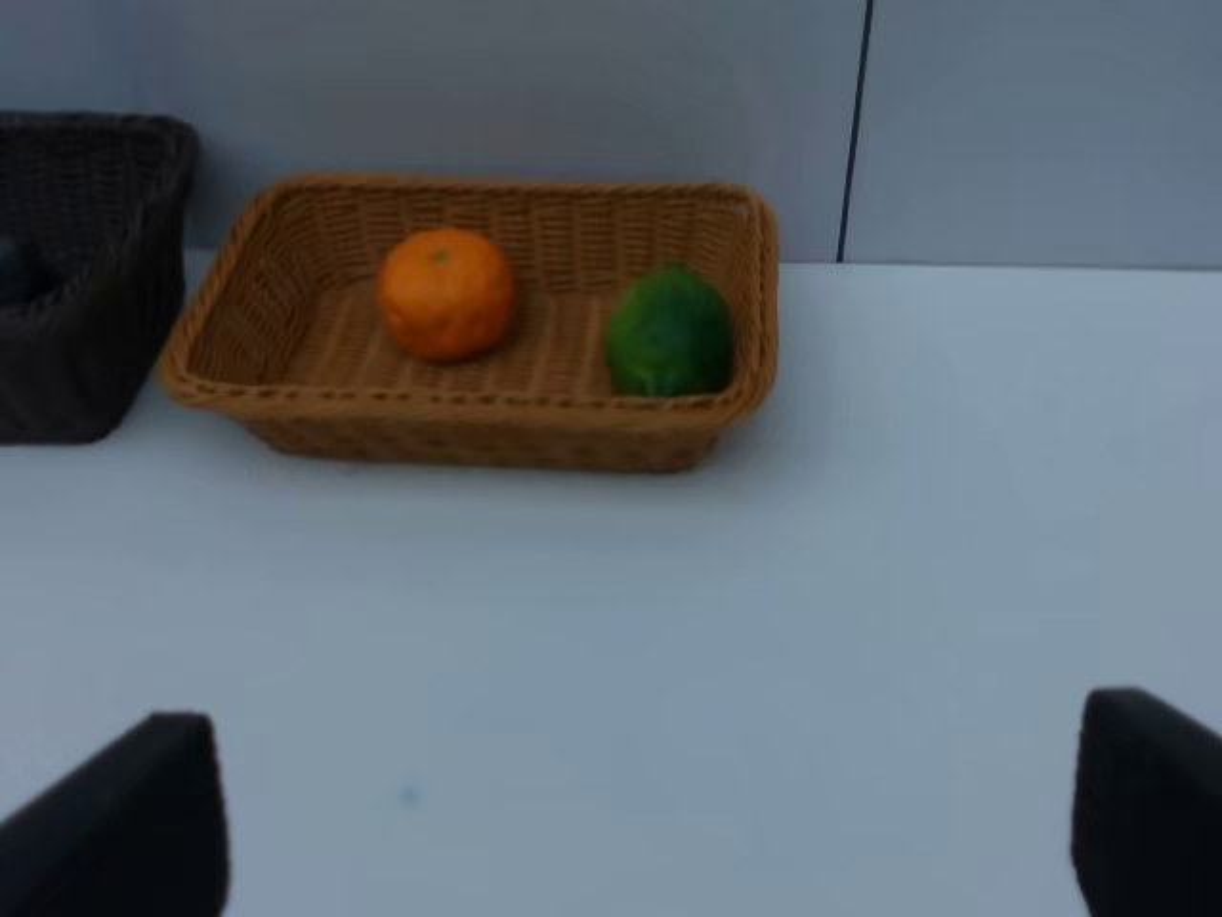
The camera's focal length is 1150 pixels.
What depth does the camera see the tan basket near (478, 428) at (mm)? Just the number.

540

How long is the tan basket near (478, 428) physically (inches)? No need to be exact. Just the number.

12

